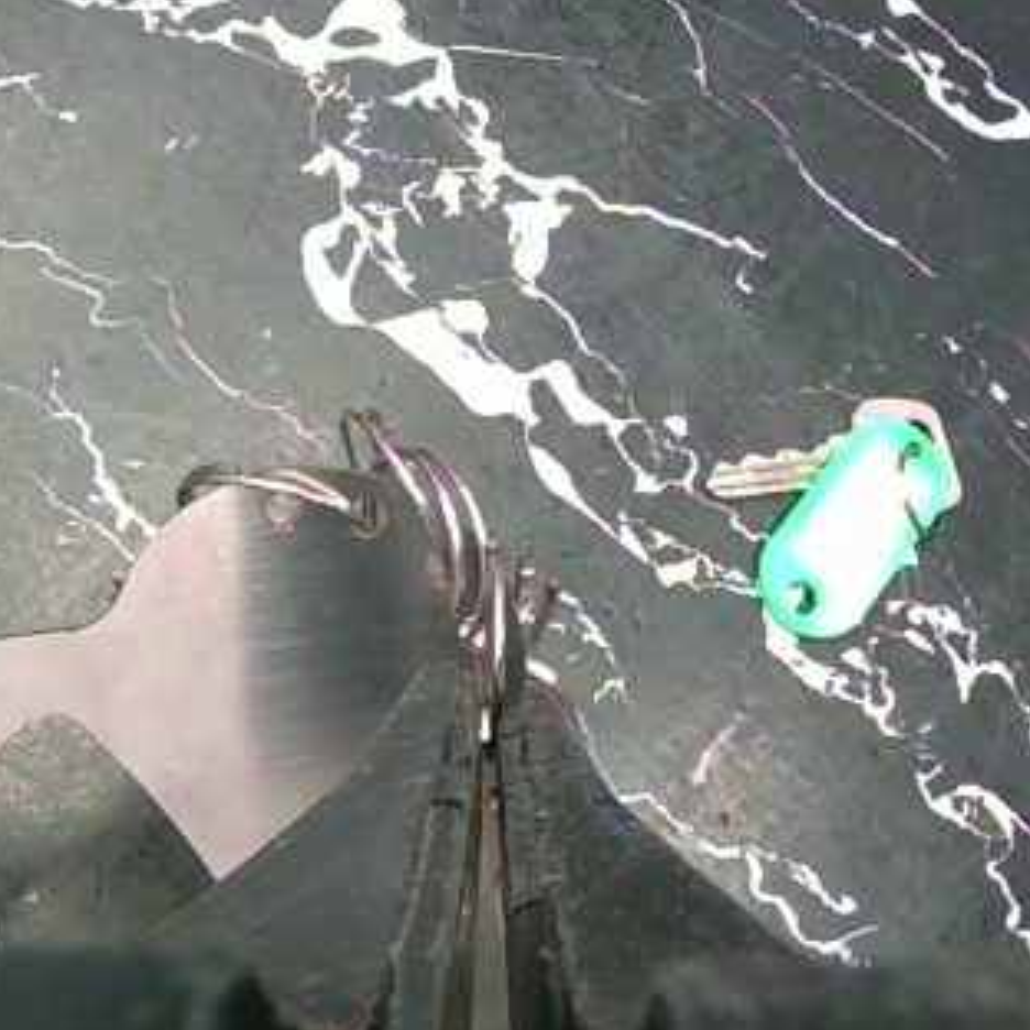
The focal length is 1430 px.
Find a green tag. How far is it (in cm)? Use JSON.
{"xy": [889, 486], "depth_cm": 26.7}
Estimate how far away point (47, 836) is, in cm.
20.9
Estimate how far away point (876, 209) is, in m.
0.294
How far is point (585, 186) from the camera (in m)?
0.274
